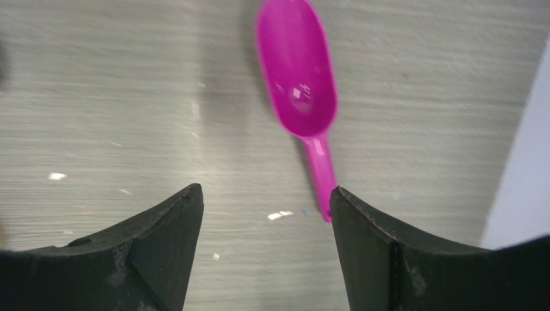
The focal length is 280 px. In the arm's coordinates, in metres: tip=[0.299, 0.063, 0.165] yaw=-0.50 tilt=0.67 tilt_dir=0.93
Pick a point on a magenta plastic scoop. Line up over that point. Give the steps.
Magenta plastic scoop: pixel (292, 46)
Spot straight below the gripper: (252, 145)
Error right in the picture: about 0.034 m
Error up in the picture: about 0.093 m
Picture right, in the arm's axes = (cos(yaw), sin(yaw)) = (cos(-0.50), sin(-0.50)) = (0.878, -0.479)
Picture up, in the arm's axes = (-sin(yaw), cos(yaw)) = (0.479, 0.878)
Move = error right * picture right + error up * picture up = 0.034 * (0.878, -0.479) + 0.093 * (0.479, 0.878) = (0.074, 0.065) m
Goal = tip + move = (0.299, 0.063) + (0.074, 0.065) = (0.373, 0.128) m
Distance to move = sqrt(0.074^2 + 0.065^2) = 0.098 m
Lined up before moving (within 0.02 m)? 0.098 >= 0.02, so no
